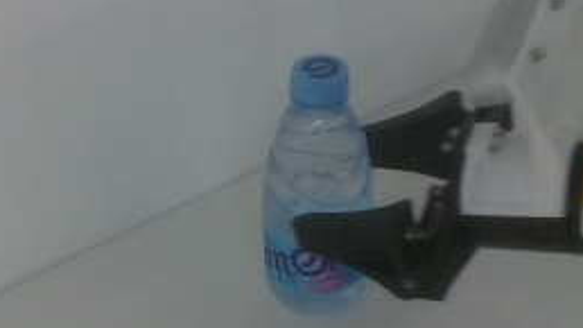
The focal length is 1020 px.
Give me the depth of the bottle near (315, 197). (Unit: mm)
579

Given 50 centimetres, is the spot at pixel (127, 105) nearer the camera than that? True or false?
False

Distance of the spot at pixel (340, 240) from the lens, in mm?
536

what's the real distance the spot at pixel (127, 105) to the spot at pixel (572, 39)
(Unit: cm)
40.9

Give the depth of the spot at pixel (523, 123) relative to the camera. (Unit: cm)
48.3

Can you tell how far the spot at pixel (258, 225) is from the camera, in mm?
710

